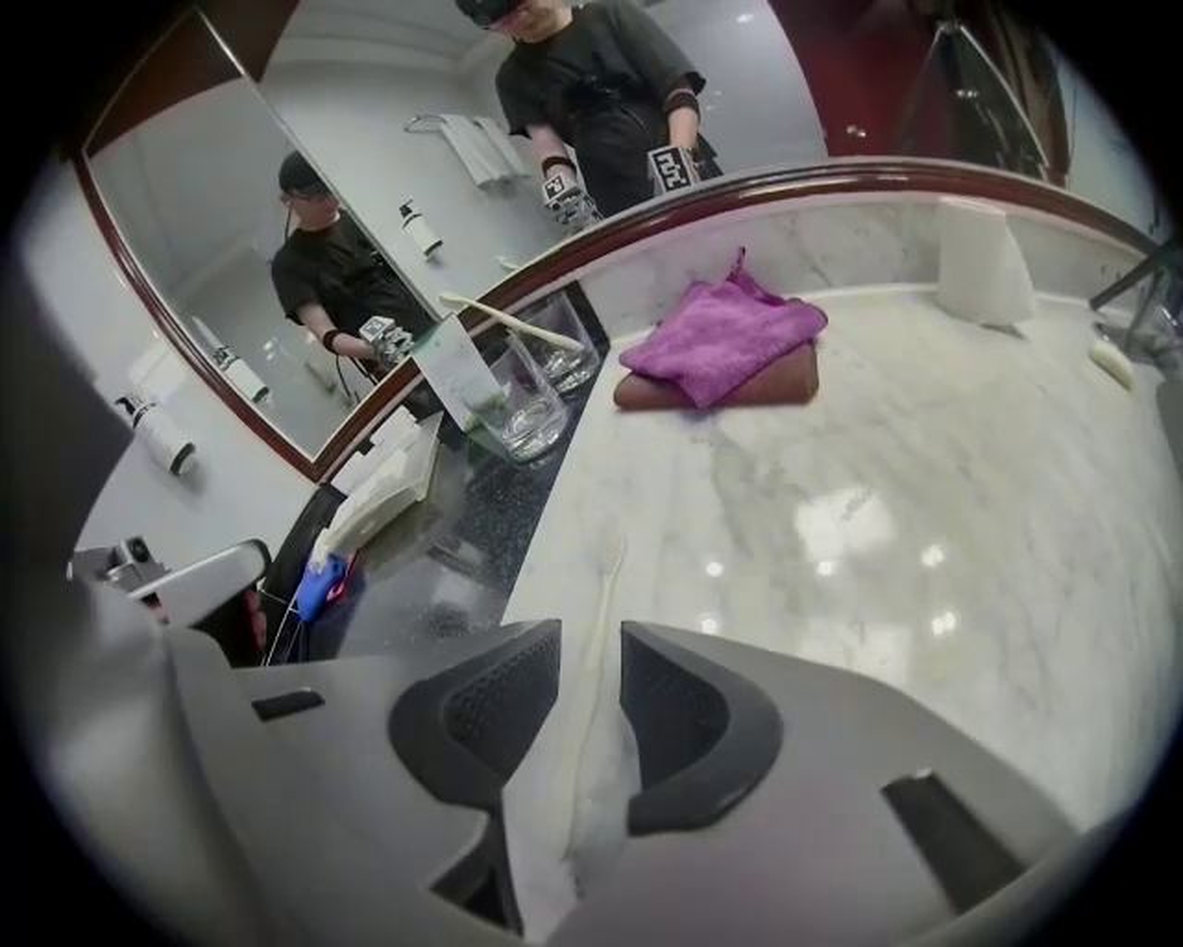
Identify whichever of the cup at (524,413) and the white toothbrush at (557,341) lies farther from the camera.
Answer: the white toothbrush
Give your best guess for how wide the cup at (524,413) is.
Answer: about 7.2 centimetres
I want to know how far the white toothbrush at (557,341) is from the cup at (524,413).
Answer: about 10.8 centimetres
